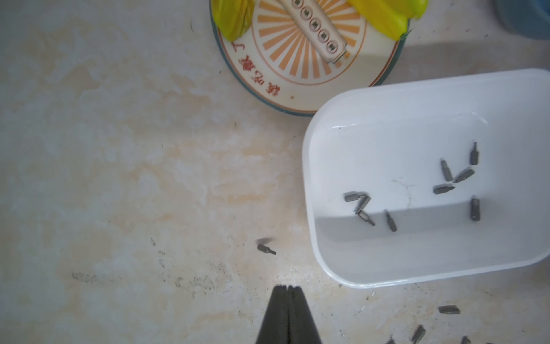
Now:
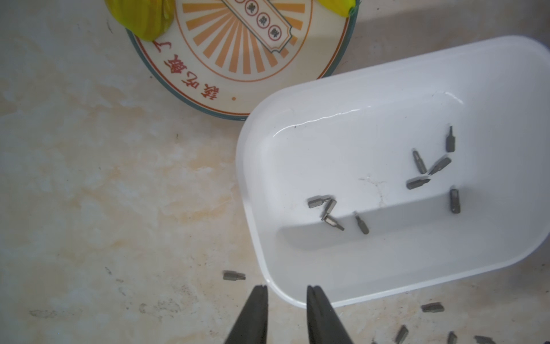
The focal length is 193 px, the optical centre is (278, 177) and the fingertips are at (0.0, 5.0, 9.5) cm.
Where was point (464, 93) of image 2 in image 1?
[489, 114]
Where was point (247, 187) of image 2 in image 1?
[310, 175]
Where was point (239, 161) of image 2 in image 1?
[305, 151]
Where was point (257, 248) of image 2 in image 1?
[312, 230]
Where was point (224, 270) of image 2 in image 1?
[259, 252]
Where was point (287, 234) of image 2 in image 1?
[323, 224]
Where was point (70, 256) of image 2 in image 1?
[120, 224]
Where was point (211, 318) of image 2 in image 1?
[241, 299]
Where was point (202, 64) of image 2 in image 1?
[268, 66]
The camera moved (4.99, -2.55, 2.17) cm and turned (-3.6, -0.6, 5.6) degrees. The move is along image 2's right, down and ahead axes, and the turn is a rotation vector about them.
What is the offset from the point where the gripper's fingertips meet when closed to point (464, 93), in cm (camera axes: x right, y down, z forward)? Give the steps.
Same point in image 1: (489, 114)
Lens distortion: small
Corrected for the turn = (489, 114) rotated by (3.6, 0.6, -5.6) degrees = (491, 78)
Shift in x = 491 − 464 = 27 px
Pixels from centre = 491 − 278 = 213 px
Depth = (focal length × move right − pixels from centre × move ahead) ÷ shift = (193 × 4.99 − 213 × 2.17) ÷ 27 = (963.07 − 462.21) ÷ 27 = 500.86 ÷ 27 = 18.6 cm
Right of the camera ≈ 18.0 cm
Down from the camera ≈ -7.7 cm
Offset = (right, down, depth) − fingertips = (18.0, -7.7, 18.6) − (0.0, 5.0, 9.5) = (18.0, -12.7, 9.1) cm
If I closed now, would that point be between the fingertips? no
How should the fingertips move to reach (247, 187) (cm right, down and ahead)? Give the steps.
Same point in image 1: (310, 175)
Lens distortion: small
Corrected for the turn = (310, 175) rotated by (3.6, 0.6, -5.6) degrees = (311, 160)
Shift in x = 311 − 247 = 64 px
Pixels from centre = 311 − 278 = 33 px
Depth = (focal length × move right − pixels from centre × move ahead) ÷ shift = (193 × 4.99 − 33 × 2.17) ÷ 64 = (963.07 − 71.61) ÷ 64 = 891.46 ÷ 64 = 13.9 cm
Right of the camera = (x − centre x) × depth ÷ focal length = (247 − 278) × 13.9 ÷ 193 = -2.2 cm
Down from the camera = (y − centre y) × depth ÷ focal length = (187 − 177) × 13.9 ÷ 193 = 0.7 cm
Offset = (right, down, depth) − fingertips = (-2.2, 0.7, 13.9) − (0.0, 5.0, 9.5) = (-2.2, -4.3, 4.4) cm
If I closed now, would that point be between the fingertips? no
